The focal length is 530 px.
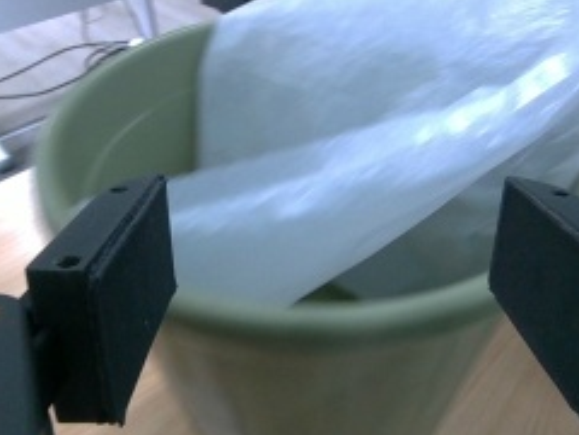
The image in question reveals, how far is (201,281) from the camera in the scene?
0.184 m

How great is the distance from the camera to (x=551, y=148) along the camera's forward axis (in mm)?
190

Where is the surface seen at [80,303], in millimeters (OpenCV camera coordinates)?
(-29, 12, 74)

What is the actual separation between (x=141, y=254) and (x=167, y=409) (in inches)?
10.42

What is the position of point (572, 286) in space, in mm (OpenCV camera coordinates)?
(45, 11, 81)

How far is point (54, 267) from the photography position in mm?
73

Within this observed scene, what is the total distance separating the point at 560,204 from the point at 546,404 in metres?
0.281

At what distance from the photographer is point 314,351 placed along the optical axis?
146 millimetres

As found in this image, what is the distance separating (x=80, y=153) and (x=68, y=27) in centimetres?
247.3

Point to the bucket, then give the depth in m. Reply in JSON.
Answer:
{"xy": [336, 419], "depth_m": 0.186}

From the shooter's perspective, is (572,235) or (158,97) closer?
(572,235)

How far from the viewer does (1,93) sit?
6.395ft

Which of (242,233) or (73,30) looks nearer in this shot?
(242,233)

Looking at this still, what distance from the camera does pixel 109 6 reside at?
2.508 metres

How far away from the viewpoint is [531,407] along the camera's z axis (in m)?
0.318

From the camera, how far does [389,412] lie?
0.191 metres

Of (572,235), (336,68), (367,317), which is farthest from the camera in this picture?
(336,68)

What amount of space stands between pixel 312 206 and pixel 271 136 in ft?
0.290
